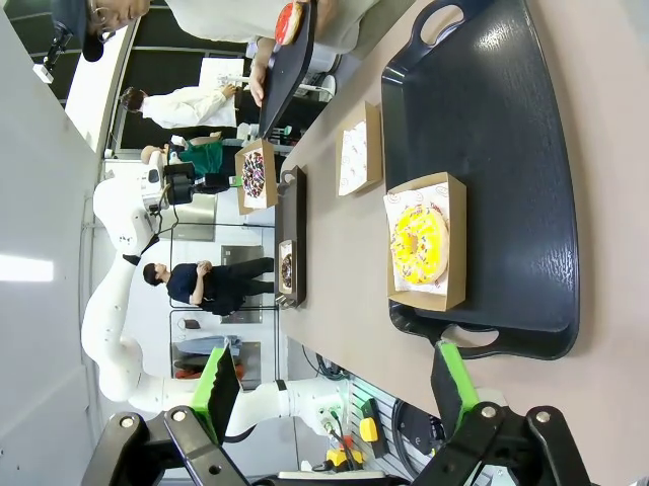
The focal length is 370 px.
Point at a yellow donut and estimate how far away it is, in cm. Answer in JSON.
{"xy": [420, 235], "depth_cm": 40.1}
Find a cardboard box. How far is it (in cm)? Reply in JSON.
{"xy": [427, 301], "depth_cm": 38.8}
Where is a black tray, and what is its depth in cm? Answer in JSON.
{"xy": [472, 113], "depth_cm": 36.5}
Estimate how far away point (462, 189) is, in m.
0.369
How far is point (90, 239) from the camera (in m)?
3.561
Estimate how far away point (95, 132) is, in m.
3.526
